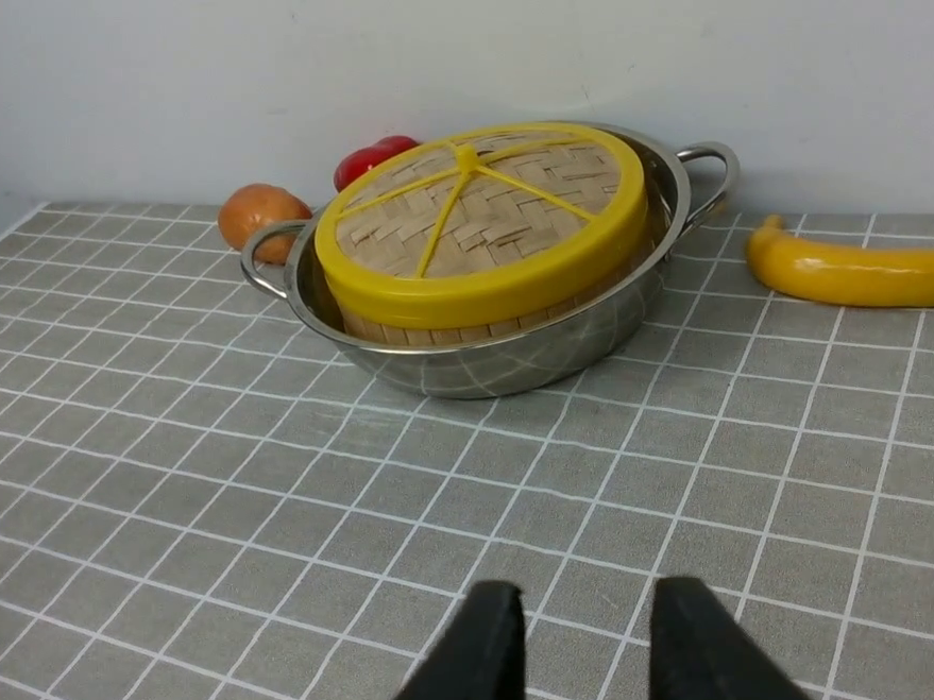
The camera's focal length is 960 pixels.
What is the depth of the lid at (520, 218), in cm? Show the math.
Physical size ≈ 21.1 cm
Opposite edges: (320, 264), (644, 191)
Size in pixels = √((644 - 320)² + (264 - 191)²) = 332 px
Distance from the camera = focal length × physical size / size in pixels = 960 × 21.1 / 332 = 61.0 cm
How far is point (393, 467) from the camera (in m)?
0.59
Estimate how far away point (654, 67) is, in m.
0.69
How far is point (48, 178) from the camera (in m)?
1.02
